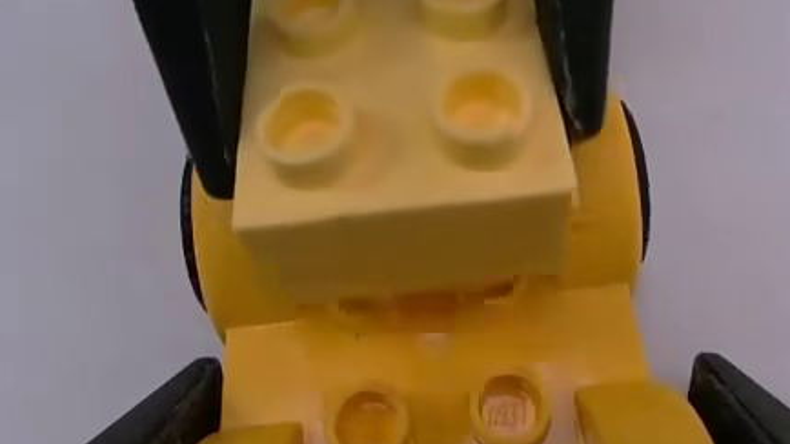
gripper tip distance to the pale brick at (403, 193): 4 cm
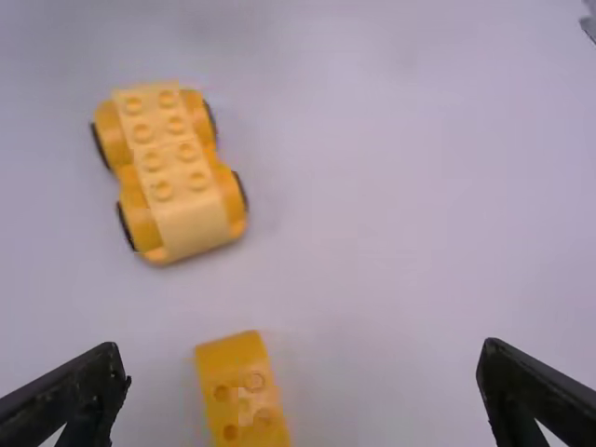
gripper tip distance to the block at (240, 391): 7 cm
